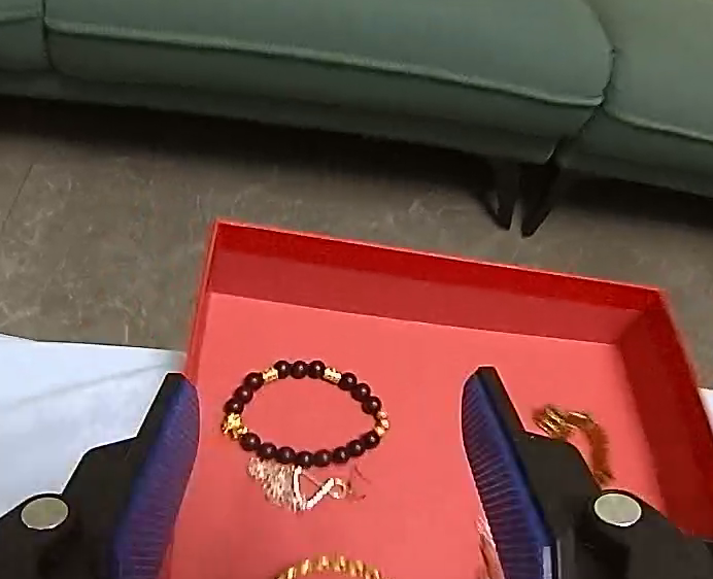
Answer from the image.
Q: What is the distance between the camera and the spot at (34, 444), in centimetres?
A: 23.6 centimetres.
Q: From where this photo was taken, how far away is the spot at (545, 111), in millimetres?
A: 764 millimetres.
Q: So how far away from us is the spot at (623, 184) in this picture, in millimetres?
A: 1205 millimetres.
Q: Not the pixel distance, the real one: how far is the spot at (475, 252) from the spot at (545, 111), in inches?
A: 10.7 inches.
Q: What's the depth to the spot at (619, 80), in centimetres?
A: 75.4 centimetres.
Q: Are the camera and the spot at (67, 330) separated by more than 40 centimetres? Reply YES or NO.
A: YES.
